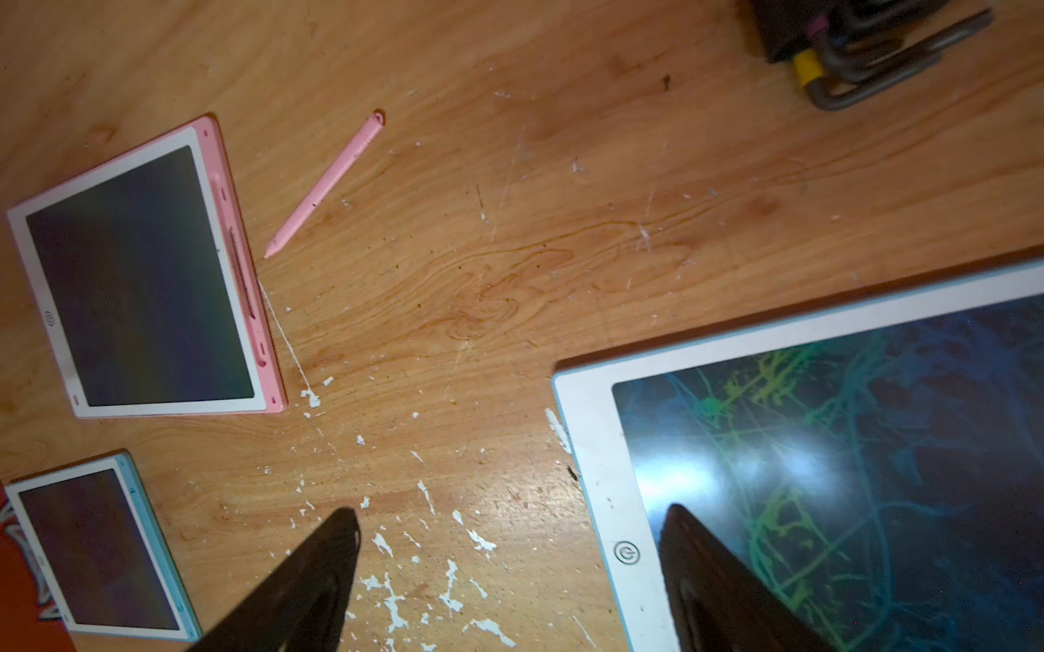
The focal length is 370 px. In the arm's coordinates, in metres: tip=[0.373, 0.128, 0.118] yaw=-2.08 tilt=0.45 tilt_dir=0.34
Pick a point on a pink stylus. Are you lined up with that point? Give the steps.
Pink stylus: pixel (360, 141)
Going straight down, the gripper lands at: (580, 395)
Gap right in the picture ≈ -0.129 m
Gap up in the picture ≈ 0.122 m
Picture right, in the arm's axes = (cos(yaw), sin(yaw)) = (cos(-2.08), sin(-2.08)) = (-0.487, -0.873)
Picture up, in the arm's axes = (-sin(yaw), cos(yaw)) = (0.873, -0.487)
Move = gap right * picture right + gap up * picture up = -0.129 * (-0.487, -0.873) + 0.122 * (0.873, -0.487) = (0.169, 0.053) m
New position = tip + move = (0.373, 0.128) + (0.169, 0.053) = (0.542, 0.181) m
Length of the move = sqrt(0.169^2 + 0.053^2) = 0.177 m
Lined up (within 0.02 m)? 0.177 >= 0.02, so no
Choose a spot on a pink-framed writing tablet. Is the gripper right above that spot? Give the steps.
Pink-framed writing tablet: pixel (132, 243)
Going straight down, the gripper lands at: (580, 395)
Gap right in the picture ≈ -0.351 m
Gap up in the picture ≈ 0.069 m
Picture right, in the arm's axes = (cos(yaw), sin(yaw)) = (cos(-2.08), sin(-2.08)) = (-0.487, -0.873)
Picture up, in the arm's axes = (-sin(yaw), cos(yaw)) = (0.873, -0.487)
Move = gap right * picture right + gap up * picture up = -0.351 * (-0.487, -0.873) + 0.069 * (0.873, -0.487) = (0.231, 0.273) m
New position = tip + move = (0.373, 0.128) + (0.231, 0.273) = (0.604, 0.401) m
Length of the move = sqrt(0.231^2 + 0.273^2) = 0.358 m
Lined up (within 0.02 m)? 0.358 >= 0.02, so no
